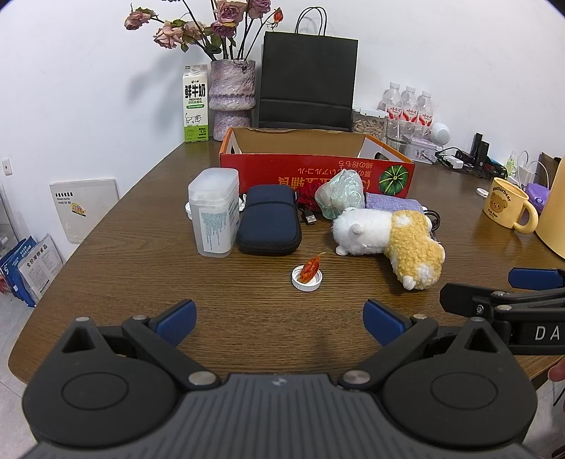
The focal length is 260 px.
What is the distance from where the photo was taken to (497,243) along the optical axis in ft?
1.16

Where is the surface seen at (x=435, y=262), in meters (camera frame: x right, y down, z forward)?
(0.156, 0.026, 0.232)

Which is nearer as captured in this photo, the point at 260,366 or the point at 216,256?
the point at 260,366

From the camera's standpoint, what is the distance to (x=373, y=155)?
56.0 cm

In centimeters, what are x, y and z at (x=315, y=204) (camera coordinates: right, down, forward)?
(5.0, -4.5, 36.9)

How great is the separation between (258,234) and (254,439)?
25.5 cm

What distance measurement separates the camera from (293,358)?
0.19 m

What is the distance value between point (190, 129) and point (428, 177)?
2.206ft

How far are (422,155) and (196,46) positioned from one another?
78.2 centimetres

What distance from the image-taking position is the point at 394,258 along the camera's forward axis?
26.1 cm

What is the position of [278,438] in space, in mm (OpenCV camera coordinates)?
(0, 39, 40)

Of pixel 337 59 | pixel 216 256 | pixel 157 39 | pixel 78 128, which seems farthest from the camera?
pixel 78 128

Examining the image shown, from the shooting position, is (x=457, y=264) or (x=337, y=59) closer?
(x=457, y=264)

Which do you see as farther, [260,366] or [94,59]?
[94,59]

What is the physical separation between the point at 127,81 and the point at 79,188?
20.29 inches

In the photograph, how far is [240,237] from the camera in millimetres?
289

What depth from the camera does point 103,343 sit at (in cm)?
6.7

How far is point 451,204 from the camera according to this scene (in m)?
0.46

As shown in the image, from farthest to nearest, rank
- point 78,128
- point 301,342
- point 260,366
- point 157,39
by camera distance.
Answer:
point 78,128
point 157,39
point 301,342
point 260,366

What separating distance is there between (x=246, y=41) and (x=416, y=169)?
24.41 inches

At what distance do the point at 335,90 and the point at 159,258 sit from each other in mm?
614

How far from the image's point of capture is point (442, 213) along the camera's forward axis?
16.73 inches

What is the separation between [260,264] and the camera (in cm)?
28.6
